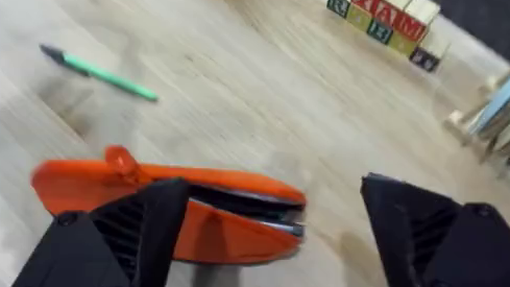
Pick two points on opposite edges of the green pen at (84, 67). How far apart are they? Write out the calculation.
True size: about 14.4 cm
Edge pixels: (41, 48), (156, 99)
Size in pixels = sqrt((156 - 41)^2 + (99 - 48)^2) = 126 px
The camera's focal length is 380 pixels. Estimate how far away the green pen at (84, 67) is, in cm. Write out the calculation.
Distance = focal length * true size / size in pixels = 380 * 14.4 / 126 = 43.4 cm
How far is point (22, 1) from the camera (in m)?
0.455
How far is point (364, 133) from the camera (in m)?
0.418
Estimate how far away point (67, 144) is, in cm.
39.6
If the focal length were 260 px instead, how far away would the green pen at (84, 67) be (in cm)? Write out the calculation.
Distance = focal length * true size / size in pixels = 260 * 14.4 / 126 = 29.7 cm
